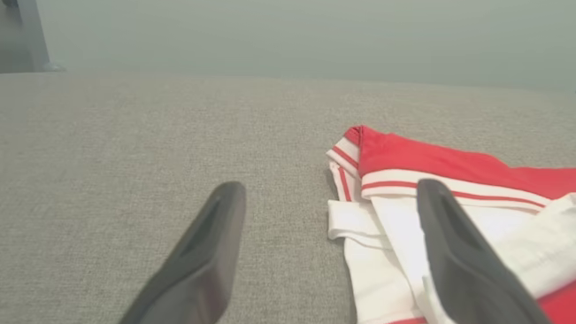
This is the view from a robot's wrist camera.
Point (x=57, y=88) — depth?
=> About 41 centimetres from the camera.
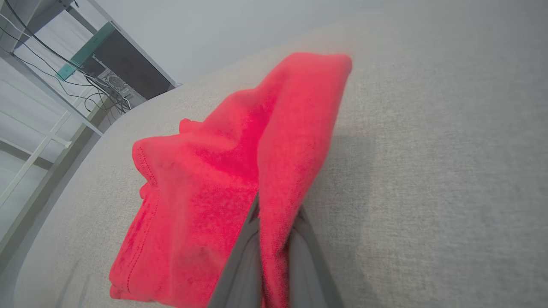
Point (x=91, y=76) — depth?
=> About 110 centimetres from the camera.
